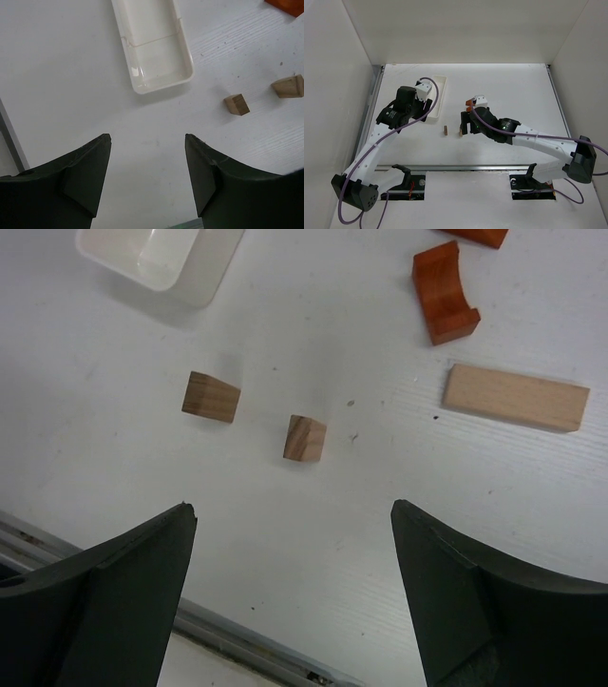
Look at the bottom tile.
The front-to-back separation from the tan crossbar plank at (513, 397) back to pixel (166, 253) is 7.4 cm.
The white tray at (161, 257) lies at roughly 33.4 cm from the camera.
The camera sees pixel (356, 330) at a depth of 29.7 cm.
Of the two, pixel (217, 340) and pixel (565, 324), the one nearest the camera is pixel (565, 324).
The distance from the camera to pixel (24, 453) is 37.3 cm.
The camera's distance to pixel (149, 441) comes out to 34.1 cm.
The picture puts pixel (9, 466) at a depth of 37.7 cm.
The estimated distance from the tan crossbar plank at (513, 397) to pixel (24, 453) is 44.4 cm.
